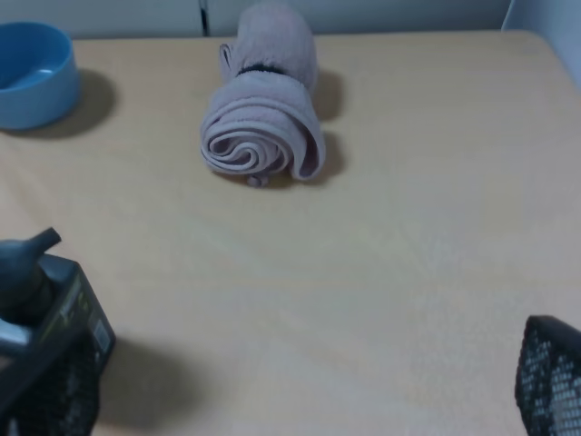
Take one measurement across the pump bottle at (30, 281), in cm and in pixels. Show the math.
Actual size ≈ 4.8 cm
Edges: (30, 238), (30, 325)
Apparent size = 325 − 238 = 87 px
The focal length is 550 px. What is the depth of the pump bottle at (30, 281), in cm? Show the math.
Depth = focal length × actual size ÷ apparent size = 550 × 4.8 ÷ 87 = 30.3 cm
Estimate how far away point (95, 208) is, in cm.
48.5
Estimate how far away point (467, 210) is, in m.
0.50
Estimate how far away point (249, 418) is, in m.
0.38
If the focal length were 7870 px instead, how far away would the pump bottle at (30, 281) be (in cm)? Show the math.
Depth = focal length × actual size ÷ apparent size = 7870 × 4.8 ÷ 87 = 434.2 cm
